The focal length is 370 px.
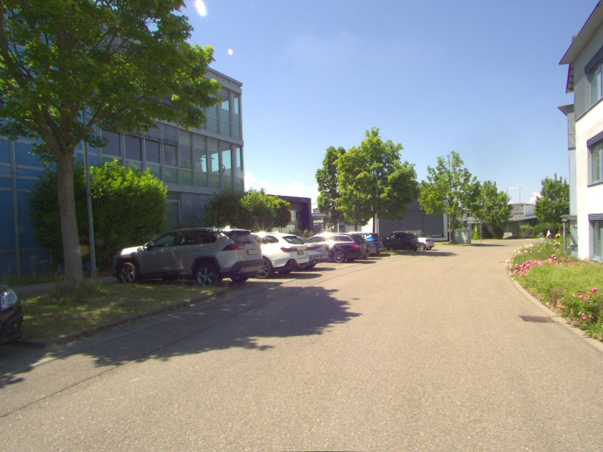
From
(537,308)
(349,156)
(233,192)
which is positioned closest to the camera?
(537,308)

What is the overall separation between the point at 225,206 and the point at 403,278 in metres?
11.9

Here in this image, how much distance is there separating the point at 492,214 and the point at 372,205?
41.1m

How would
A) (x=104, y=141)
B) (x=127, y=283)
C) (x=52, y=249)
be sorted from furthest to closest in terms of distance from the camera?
1. (x=52, y=249)
2. (x=127, y=283)
3. (x=104, y=141)

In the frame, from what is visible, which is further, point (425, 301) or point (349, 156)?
point (349, 156)

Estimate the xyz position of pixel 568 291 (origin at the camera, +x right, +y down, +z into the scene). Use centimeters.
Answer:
(506, 119, 671)

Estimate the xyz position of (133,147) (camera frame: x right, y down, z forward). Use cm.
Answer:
(-1099, -495, 2511)

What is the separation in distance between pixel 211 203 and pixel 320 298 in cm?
1420

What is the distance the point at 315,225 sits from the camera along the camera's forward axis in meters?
63.8

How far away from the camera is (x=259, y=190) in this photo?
22.8m

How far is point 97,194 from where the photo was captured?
13.3 metres

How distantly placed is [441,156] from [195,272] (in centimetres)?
3649

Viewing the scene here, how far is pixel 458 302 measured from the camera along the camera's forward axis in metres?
8.13

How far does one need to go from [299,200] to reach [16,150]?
120 feet

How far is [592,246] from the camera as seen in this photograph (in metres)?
16.0

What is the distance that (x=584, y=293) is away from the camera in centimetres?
630

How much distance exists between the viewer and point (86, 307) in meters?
7.08

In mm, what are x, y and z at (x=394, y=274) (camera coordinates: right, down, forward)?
(3534, 1756, 13836)

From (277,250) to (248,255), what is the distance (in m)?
2.10

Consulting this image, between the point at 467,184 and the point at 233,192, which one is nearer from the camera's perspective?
the point at 233,192

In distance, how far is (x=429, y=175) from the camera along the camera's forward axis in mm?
40668

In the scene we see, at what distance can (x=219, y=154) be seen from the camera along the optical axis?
1004 inches

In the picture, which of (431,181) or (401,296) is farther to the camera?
(431,181)
